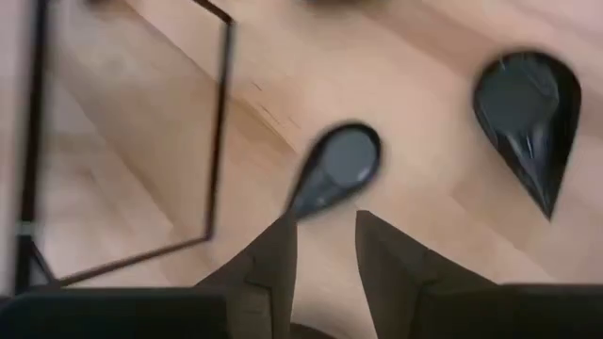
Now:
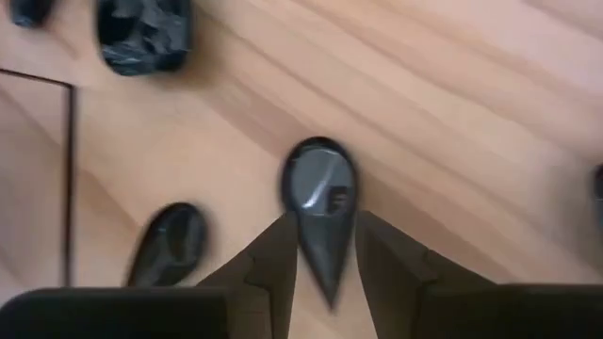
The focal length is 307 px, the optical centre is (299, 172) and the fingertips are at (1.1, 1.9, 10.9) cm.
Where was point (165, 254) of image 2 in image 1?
[335, 173]
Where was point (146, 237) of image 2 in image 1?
[312, 157]
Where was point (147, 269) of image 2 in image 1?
[310, 191]
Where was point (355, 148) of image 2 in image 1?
[561, 58]
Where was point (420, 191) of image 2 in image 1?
out of view
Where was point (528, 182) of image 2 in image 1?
out of view
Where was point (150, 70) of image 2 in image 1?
out of view
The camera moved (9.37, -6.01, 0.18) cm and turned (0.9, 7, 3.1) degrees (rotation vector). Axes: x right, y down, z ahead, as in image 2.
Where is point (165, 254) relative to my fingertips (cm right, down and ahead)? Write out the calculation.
Same point in image 1: (335, 173)
Lens distortion: small
Without the rotation = (335, 173) rotated by (-0.9, -7, -3.1) degrees = (297, 177)
Shift in x = 297 - 165 = 132 px
Pixels from centre = 297 - 299 = -2 px
Depth = (focal length · move right - pixels from centre · move ahead) / shift = (307 · 9.37 - (-2) · 0.18) / 132 = (2876.59 - (-0.36)) / 132 = 2876.95 / 132 = 21.8 cm
Right of the camera = (x - centre x) · depth / focal length = (165 - 299) · 21.8 / 307 = -9.5 cm
Down from the camera = (y - centre y) · depth / focal length = (254 - 172) · 21.8 / 307 = 5.8 cm
From the fingertips = (right, down, depth) - fingertips = (-9.5, 5.8, 21.8) - (1.1, 1.9, 10.9) = (-10.6, 3.9, 10.9) cm
Between the fingers? no
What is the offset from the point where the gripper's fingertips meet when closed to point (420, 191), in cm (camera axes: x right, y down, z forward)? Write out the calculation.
Same point in image 1: out of view, so can't triangulate
Depth ≈ 17.3 cm
Right of the camera = (x - centre x) · depth / focal length = (420 - 299) · 17.3 / 307 = 6.8 cm
Down from the camera = (y - centre y) · depth / focal length = (191 - 172) · 17.3 / 307 = 1.1 cm
From the fingertips = (right, down, depth) - fingertips = (6.8, 1.1, 17.3) - (1.1, 1.9, 10.9) = (5.7, -0.8, 6.4) cm
Between the fingers? no
